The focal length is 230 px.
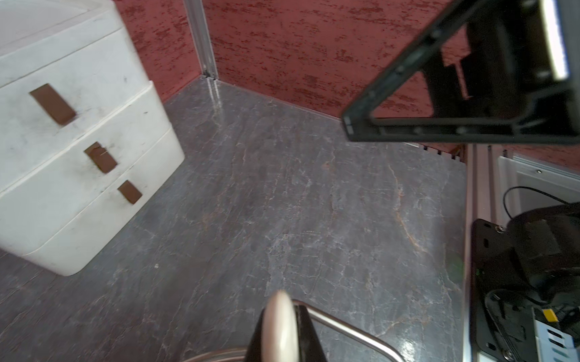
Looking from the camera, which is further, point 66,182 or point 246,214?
point 246,214

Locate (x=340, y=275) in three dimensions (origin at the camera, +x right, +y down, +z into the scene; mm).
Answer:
(77, 135, 347)

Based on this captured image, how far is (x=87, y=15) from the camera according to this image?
0.867ft

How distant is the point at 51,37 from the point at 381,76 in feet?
1.09

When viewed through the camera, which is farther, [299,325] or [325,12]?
[325,12]

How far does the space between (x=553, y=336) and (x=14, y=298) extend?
2.437 feet

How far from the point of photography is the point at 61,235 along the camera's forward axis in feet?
0.97

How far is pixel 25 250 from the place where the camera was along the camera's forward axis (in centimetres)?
26.7

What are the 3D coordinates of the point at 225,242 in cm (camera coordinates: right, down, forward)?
(-10.6, 9.6, 37.0)

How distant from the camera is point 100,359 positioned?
27.4cm

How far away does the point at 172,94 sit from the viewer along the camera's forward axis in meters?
0.61

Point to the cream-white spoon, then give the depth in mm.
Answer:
[279, 337], 72 mm

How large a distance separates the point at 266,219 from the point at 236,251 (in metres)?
0.07

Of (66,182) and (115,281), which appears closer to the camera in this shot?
(66,182)

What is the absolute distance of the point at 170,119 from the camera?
1.804 feet

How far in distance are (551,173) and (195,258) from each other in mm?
709

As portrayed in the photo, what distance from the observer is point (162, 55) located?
581 millimetres

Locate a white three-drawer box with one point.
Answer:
(50,144)

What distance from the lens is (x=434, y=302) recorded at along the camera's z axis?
328 mm
